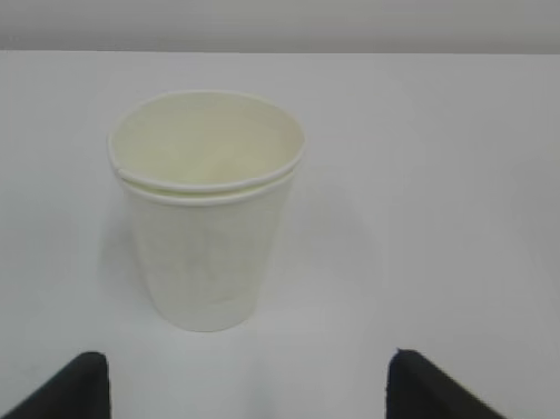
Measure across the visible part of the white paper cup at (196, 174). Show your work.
Actual size ≈ 9.8 cm
Endpoints: (155, 306), (222, 92)
Size in the image = √((222 - 155)² + (306 - 92)²) = 224 px
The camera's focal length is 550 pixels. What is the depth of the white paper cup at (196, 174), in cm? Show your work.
Distance = focal length × actual size / size in the image = 550 × 9.8 / 224 = 24.1 cm
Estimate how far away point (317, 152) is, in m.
0.353
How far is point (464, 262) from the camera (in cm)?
28.4
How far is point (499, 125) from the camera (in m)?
0.389
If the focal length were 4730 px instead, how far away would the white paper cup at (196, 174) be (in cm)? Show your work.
Distance = focal length × actual size / size in the image = 4730 × 9.8 / 224 = 206.9 cm
